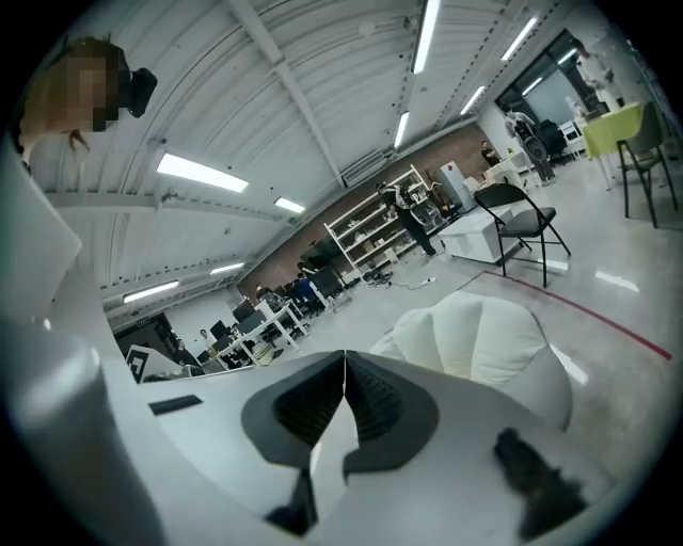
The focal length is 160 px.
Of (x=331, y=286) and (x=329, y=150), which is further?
(x=331, y=286)

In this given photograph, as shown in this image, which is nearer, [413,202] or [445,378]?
[445,378]

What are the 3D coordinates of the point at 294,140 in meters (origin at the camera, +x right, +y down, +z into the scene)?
(-0.831, -2.209, 2.174)

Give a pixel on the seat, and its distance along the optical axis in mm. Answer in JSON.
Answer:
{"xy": [479, 331], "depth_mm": 460}

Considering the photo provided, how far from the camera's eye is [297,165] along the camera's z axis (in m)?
2.880

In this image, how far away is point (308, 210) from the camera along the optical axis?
15.890 ft

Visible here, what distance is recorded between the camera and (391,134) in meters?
3.465

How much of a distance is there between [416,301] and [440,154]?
4881 millimetres

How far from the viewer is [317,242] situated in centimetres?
488.6

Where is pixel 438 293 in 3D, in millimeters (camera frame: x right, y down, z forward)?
(1084, 243, 1697)

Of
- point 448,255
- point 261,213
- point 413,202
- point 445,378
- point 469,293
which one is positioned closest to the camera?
point 445,378

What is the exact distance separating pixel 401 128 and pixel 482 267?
11.152 ft

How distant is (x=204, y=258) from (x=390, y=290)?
4.615m

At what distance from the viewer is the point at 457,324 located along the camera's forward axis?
0.541 m

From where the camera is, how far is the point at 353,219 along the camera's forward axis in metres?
4.682

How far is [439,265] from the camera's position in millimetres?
2347

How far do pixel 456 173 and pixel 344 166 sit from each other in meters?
3.298

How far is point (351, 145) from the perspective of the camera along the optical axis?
319.8 cm
